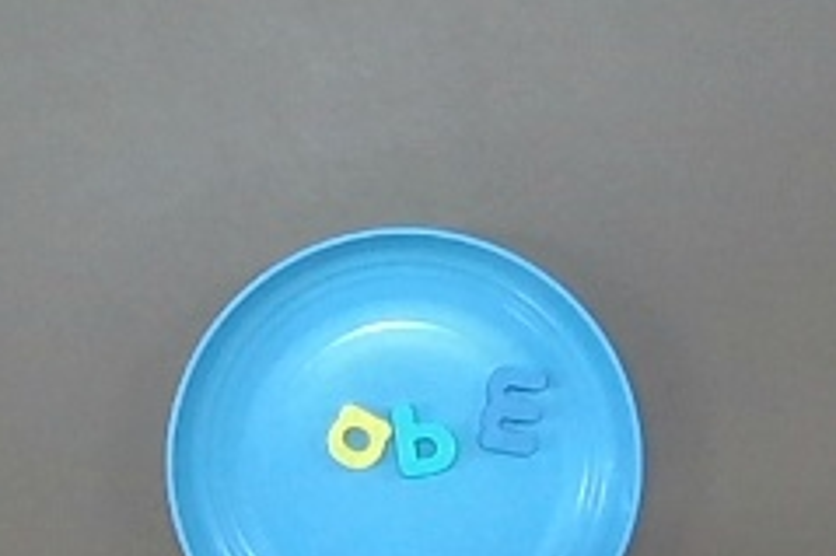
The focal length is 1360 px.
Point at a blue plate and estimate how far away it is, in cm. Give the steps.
Pixel: (407, 550)
Opposite edges: (169, 465), (641, 465)
Size in pixels = 641 - 169 = 472 px
True size ≈ 19.6 cm
Depth = focal length * true size / size in pixels = 1360 * 19.6 / 472 = 56.5 cm
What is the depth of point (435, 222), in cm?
58.3
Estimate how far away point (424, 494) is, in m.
0.581
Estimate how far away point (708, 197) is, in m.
0.583
